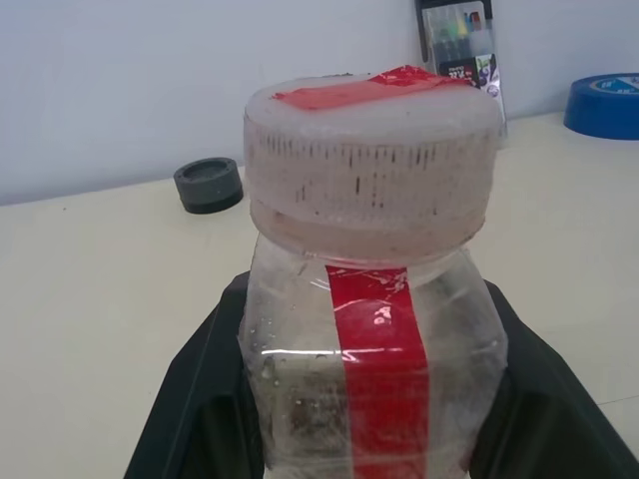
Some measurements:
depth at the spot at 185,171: 0.393 m
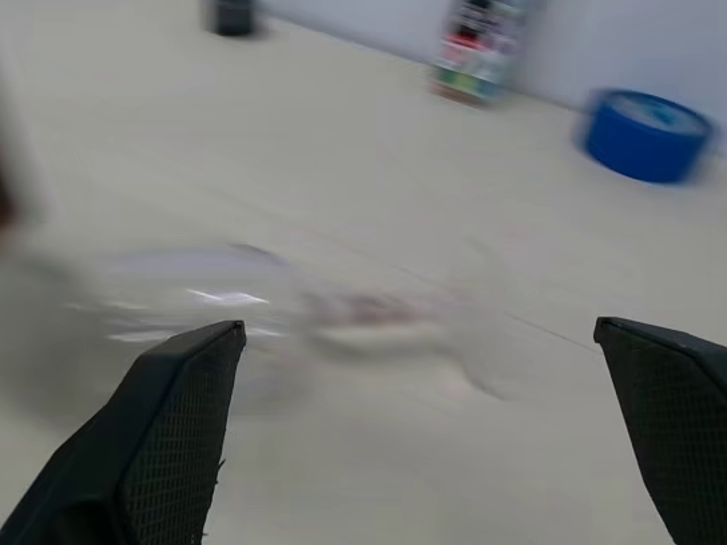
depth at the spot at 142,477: 0.060 m
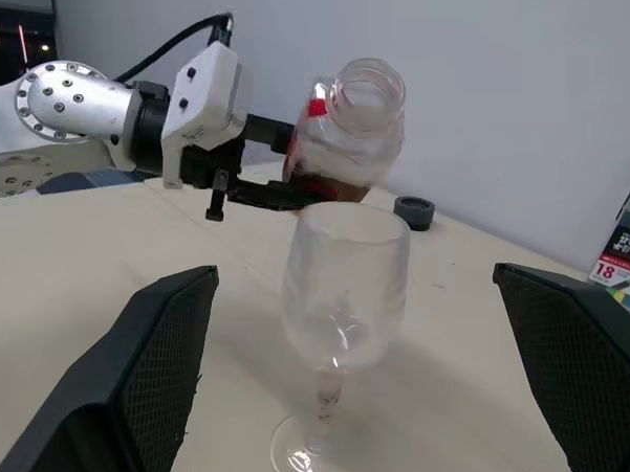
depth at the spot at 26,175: 0.252 m
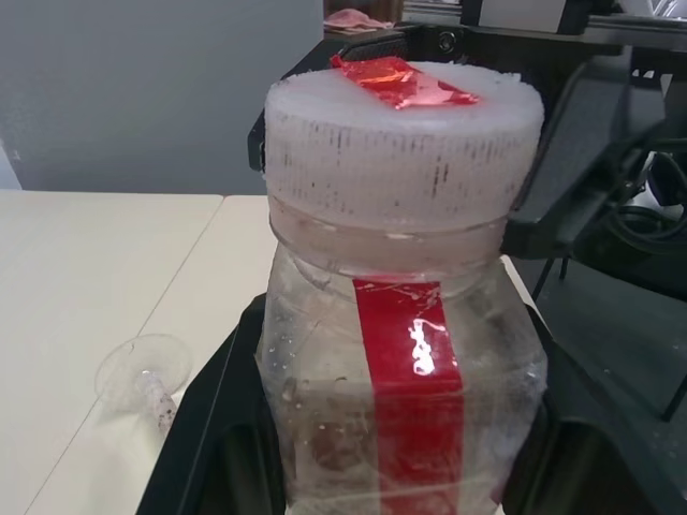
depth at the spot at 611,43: 0.095 m
